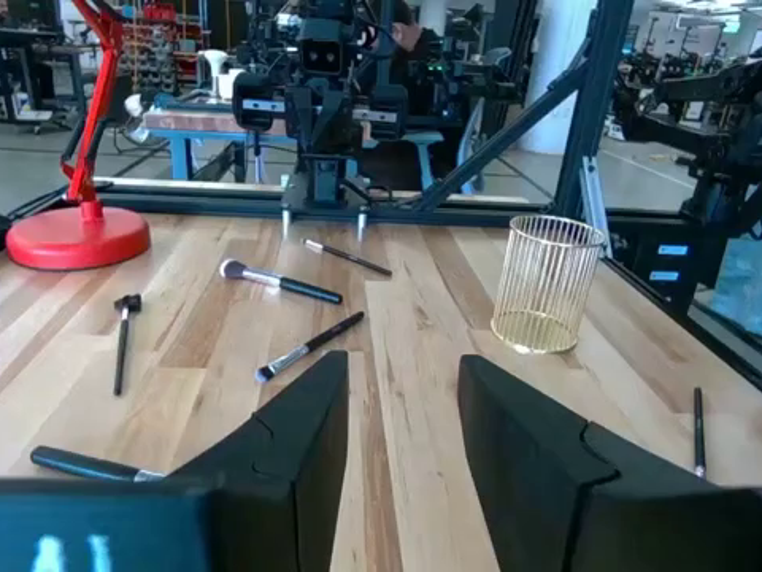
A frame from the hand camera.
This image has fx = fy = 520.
Treating the image as a 2D array with row 0 at the bottom, is the handle at (291,285) in a lower-numbered row than the silver-collared brush at (270,371)? Answer in JSON.
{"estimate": "no"}
If I tell the robot to shift its gripper rightward in the camera frame, will that help it reach the handle at (291,285)? Answer in JSON.
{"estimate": "no"}
